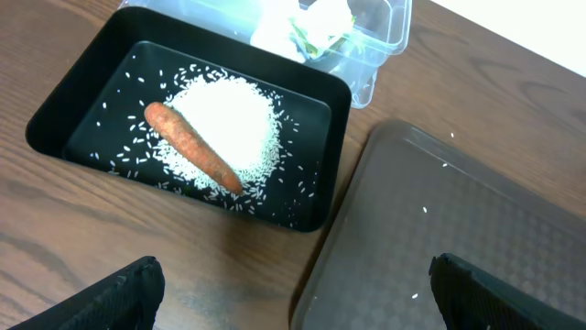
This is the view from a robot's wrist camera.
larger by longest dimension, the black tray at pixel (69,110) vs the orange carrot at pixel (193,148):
the black tray
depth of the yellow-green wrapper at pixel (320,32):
0.33 metres
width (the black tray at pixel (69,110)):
0.18 metres
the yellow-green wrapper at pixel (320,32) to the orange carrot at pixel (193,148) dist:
0.18 metres
